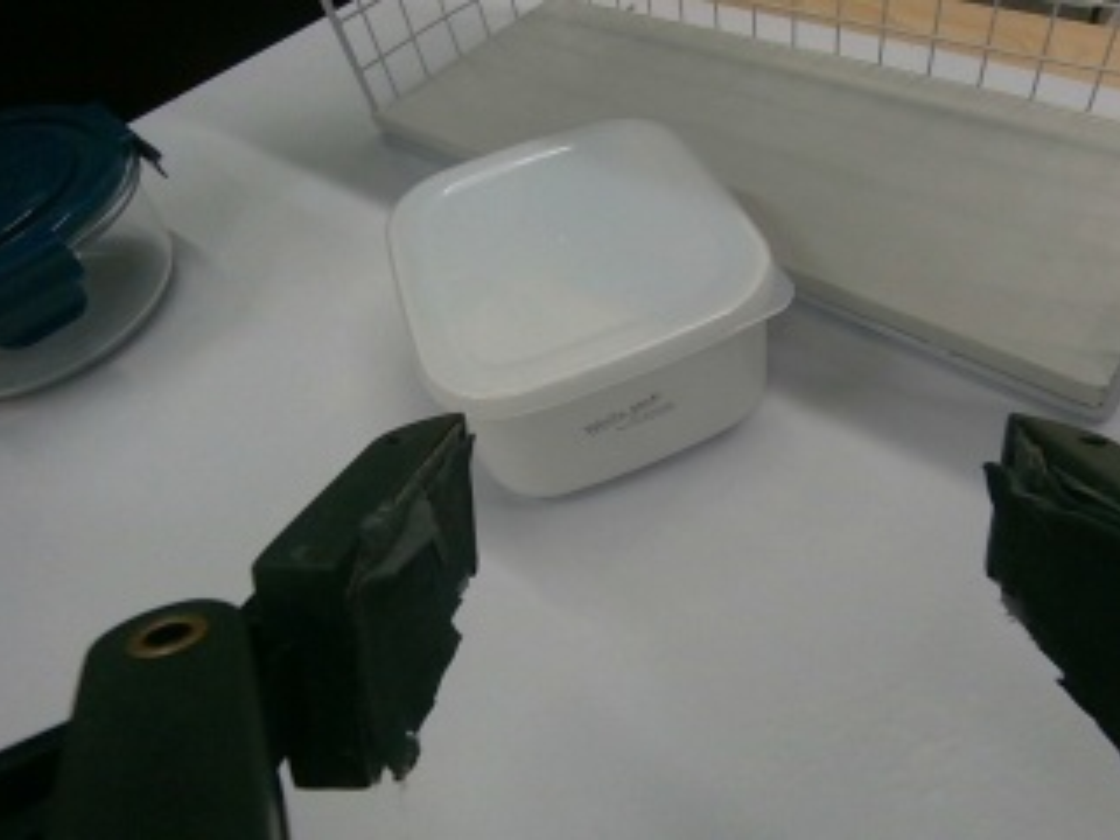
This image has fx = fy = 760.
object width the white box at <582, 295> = 11 cm
